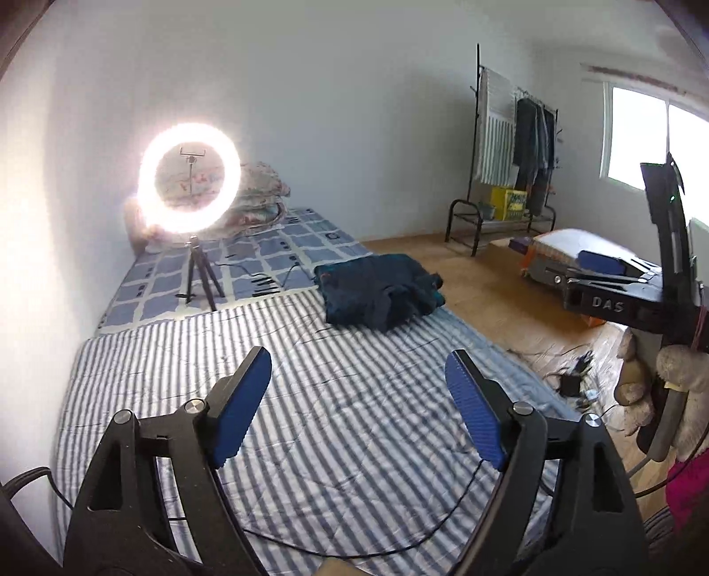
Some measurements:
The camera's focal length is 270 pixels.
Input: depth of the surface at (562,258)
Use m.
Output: 1.453 m
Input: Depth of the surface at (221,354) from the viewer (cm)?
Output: 56.5 cm
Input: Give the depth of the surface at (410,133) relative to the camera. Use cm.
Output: 191.4 cm
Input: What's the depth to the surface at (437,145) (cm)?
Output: 205.9 cm
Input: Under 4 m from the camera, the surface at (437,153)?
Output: yes
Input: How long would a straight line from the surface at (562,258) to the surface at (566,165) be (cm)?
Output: 201.2 cm
